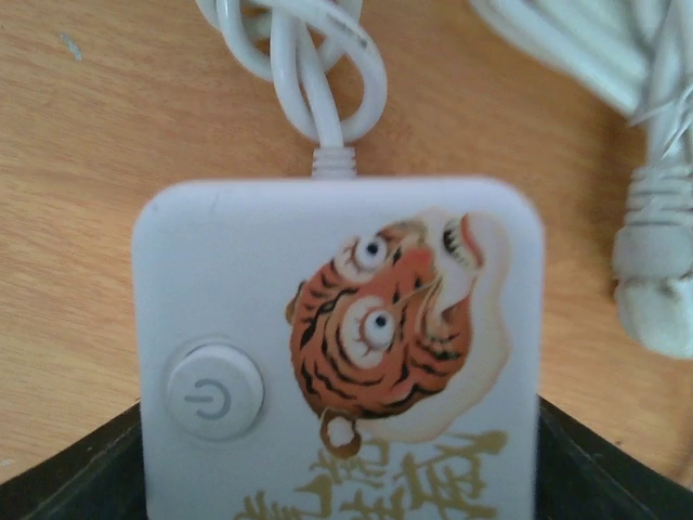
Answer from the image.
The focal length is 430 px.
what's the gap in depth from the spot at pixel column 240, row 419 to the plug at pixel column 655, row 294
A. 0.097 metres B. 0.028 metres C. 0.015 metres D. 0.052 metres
D.
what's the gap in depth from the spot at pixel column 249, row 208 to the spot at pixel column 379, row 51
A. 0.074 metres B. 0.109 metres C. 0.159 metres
A.
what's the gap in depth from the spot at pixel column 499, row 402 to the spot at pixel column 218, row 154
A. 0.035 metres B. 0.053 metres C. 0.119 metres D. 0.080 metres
D.
